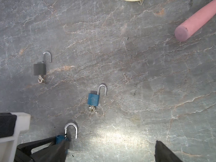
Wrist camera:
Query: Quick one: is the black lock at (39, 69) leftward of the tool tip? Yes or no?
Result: Yes
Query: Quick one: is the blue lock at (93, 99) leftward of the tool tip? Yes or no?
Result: Yes
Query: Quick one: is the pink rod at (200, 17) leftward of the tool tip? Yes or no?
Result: No
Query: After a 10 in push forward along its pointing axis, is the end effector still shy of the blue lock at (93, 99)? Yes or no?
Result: No
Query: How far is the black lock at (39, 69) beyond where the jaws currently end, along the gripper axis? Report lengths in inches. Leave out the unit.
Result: 8.2
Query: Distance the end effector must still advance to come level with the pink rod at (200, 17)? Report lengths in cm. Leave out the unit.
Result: 13.3
